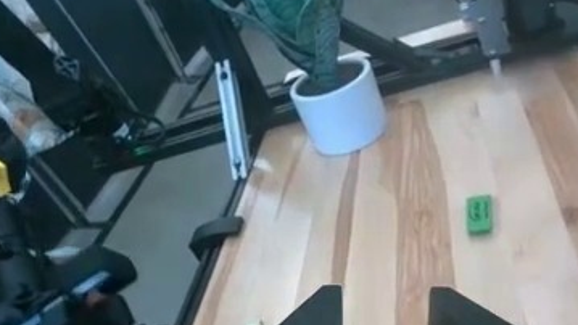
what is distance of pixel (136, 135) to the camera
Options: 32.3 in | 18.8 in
32.3 in
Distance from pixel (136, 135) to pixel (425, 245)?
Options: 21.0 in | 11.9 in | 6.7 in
21.0 in
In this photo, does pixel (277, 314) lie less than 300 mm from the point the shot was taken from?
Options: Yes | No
No
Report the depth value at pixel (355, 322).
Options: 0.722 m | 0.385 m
0.385 m
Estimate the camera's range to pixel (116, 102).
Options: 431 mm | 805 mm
805 mm
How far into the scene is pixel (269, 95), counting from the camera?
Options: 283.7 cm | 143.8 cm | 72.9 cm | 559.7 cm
72.9 cm
